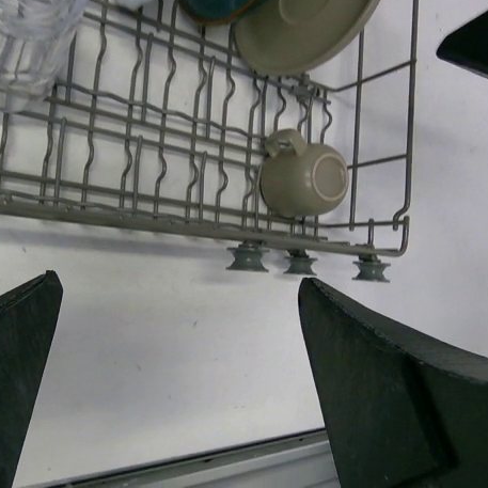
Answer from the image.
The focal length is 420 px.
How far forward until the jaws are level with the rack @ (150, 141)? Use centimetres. about 18.5cm
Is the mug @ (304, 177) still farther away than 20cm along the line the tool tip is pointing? no
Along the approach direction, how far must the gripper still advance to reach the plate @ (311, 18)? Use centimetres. about 25.3cm
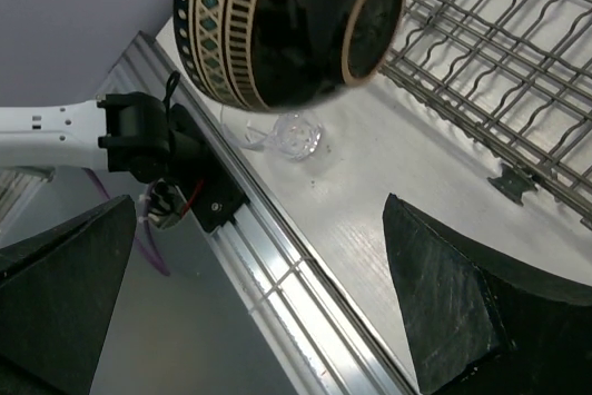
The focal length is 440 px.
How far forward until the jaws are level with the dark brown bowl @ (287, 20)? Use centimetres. about 5.6cm
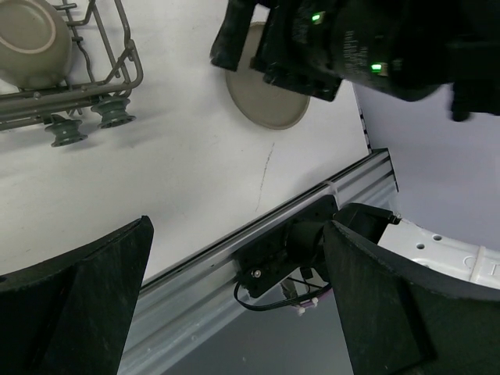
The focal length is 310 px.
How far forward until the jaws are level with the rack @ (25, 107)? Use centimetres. about 8.4cm
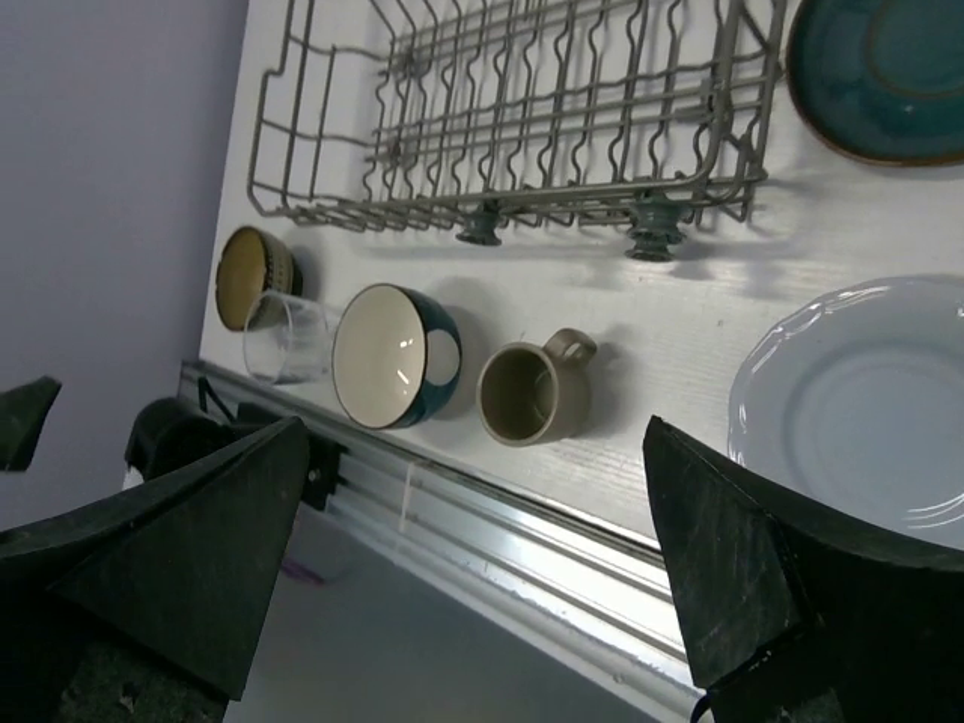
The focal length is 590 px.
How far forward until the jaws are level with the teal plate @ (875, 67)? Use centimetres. about 22.3cm
